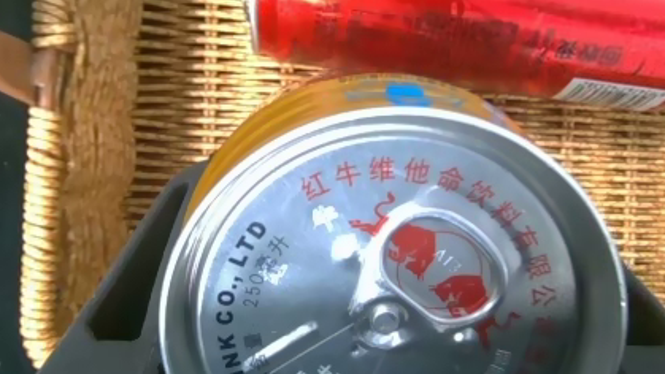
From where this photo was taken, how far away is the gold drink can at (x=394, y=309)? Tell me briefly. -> The gold drink can at (x=394, y=309) appears at a camera distance of 74 millimetres.
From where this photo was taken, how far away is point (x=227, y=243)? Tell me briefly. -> Point (x=227, y=243) appears at a camera distance of 74 millimetres.
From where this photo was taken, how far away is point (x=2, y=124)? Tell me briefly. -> Point (x=2, y=124) appears at a camera distance of 209 millimetres.
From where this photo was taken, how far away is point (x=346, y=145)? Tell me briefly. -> Point (x=346, y=145) appears at a camera distance of 73 millimetres.
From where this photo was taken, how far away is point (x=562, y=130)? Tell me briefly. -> Point (x=562, y=130) appears at a camera distance of 219 millimetres.
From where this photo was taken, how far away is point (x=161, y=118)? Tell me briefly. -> Point (x=161, y=118) appears at a camera distance of 208 millimetres.
